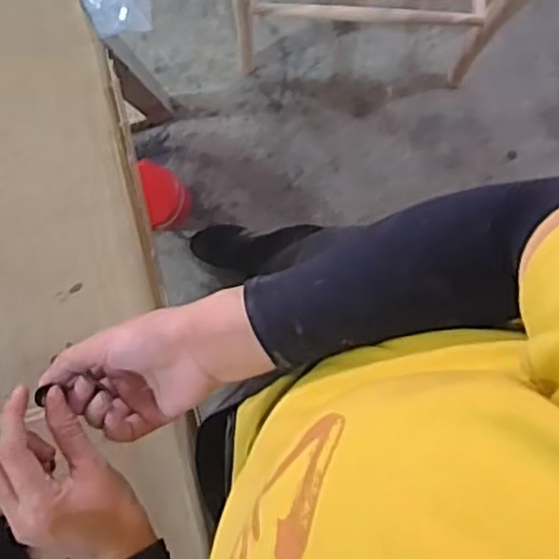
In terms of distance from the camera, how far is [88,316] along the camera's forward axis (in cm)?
64.8

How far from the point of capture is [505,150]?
4.740 ft

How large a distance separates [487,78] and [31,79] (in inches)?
40.64

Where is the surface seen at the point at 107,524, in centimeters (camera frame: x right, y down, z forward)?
(-11.6, 15.9, 47.2)

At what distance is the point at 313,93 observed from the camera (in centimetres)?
142.7

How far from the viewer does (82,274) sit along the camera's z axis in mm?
648

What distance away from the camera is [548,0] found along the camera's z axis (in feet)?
4.595

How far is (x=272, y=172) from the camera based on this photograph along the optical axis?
142.9 cm

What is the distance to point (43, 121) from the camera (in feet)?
2.095

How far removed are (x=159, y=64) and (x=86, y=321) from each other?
0.916 metres

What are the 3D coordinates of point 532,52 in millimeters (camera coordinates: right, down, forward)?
(490, -457, 1409)

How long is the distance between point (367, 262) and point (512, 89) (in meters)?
1.141

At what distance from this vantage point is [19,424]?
1.500ft

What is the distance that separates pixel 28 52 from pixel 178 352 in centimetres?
35.7

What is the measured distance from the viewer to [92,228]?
2.109ft

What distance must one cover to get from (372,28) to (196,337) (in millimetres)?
1120

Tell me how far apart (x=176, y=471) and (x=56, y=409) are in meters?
0.203

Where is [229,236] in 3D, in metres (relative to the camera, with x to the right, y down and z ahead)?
(-0.109, -0.096, 1.430)
